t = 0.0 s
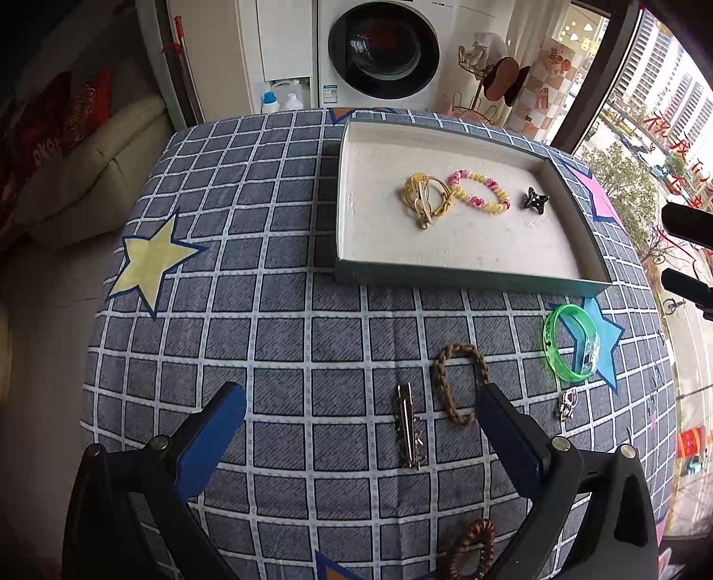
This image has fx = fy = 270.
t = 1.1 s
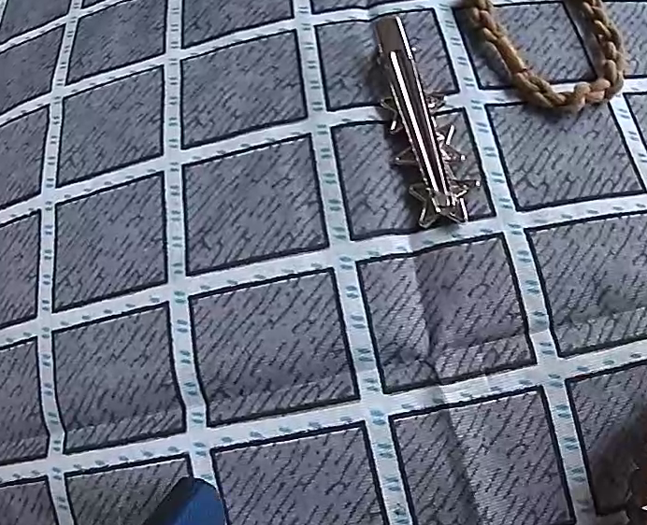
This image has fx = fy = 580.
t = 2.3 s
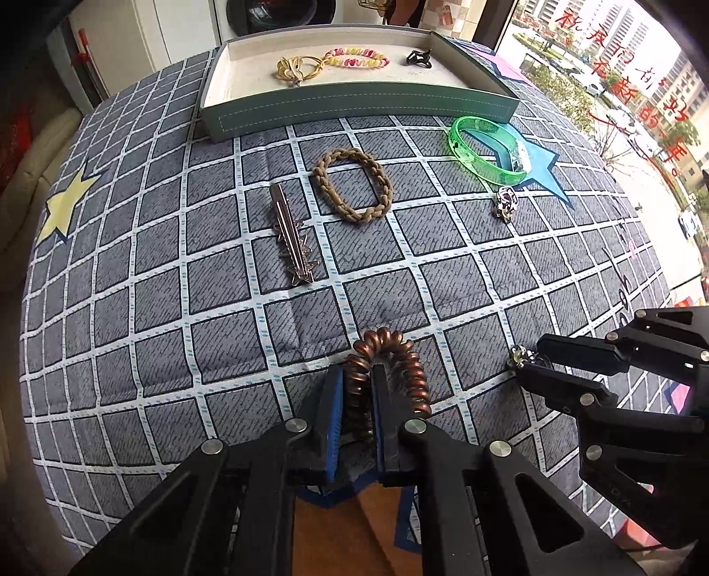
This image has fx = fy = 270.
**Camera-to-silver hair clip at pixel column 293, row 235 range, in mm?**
142 millimeters

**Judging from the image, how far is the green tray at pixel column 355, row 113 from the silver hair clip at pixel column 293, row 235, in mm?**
130 millimeters

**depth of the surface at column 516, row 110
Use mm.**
231 millimeters

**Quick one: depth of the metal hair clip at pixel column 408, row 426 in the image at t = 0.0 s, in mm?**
173 millimeters

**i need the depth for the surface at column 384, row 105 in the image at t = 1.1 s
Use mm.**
154 millimeters

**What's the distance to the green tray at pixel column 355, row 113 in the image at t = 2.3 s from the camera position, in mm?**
184 millimeters

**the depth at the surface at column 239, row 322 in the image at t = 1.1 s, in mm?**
141 millimeters

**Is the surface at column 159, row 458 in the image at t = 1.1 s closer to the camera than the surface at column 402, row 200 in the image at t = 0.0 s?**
yes

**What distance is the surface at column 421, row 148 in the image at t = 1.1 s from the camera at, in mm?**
144 millimeters

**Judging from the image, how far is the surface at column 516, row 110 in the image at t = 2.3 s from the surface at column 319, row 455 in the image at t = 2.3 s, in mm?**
383 millimeters

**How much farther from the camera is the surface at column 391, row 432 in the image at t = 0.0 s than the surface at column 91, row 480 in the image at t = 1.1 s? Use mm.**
42 millimeters

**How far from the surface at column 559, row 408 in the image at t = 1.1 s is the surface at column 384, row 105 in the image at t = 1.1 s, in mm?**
92 millimeters

